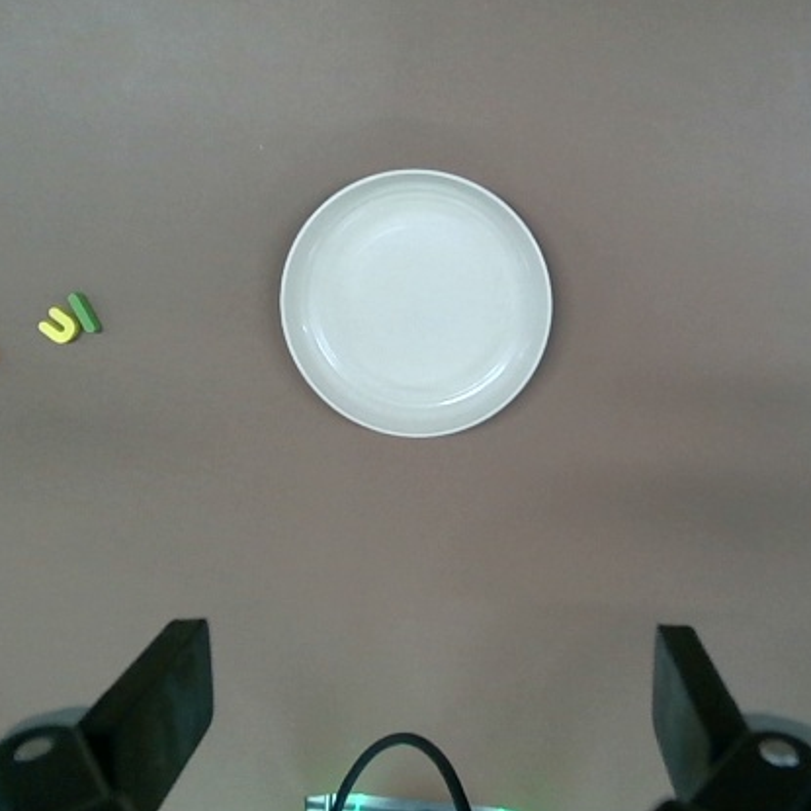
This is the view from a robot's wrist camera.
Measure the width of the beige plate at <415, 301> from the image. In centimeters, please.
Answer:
I'd estimate 19.9 centimeters.
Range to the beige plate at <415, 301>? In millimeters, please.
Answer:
Estimated at 573 millimeters.
